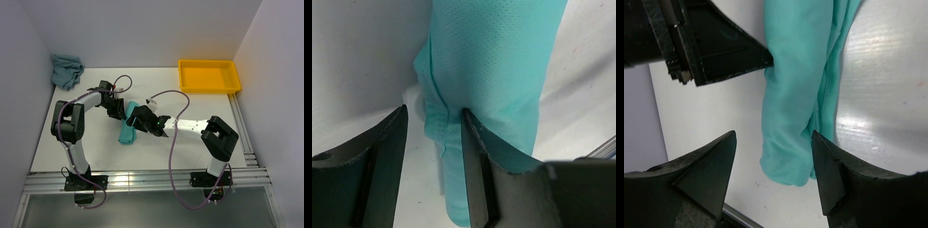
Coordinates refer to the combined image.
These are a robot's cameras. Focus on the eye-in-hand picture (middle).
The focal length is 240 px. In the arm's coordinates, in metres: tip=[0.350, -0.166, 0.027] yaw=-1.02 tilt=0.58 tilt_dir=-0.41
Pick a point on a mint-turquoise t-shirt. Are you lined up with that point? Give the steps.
Mint-turquoise t-shirt: at (500, 27)
Spot straight below the gripper: (430, 109)
Error right in the image ≈ 0.025 m
Error up in the image ≈ 0.056 m
Image right, in the arm's axes = (cos(yaw), sin(yaw)) = (cos(-1.02), sin(-1.02)) = (0.523, -0.852)
Image up, in the arm's axes = (-sin(yaw), cos(yaw)) = (0.852, 0.523)
Move = error right × image right + error up × image up = 0.025 × (0.523, -0.852) + 0.056 × (0.852, 0.523) = (0.061, 0.008) m
New position = tip + move = (0.350, -0.166) + (0.061, 0.008) = (0.411, -0.158) m
Length of the move = √(0.061² + 0.008²) = 0.062 m
Lined up (within 0.02 m)? 0.062 ≥ 0.02, so no
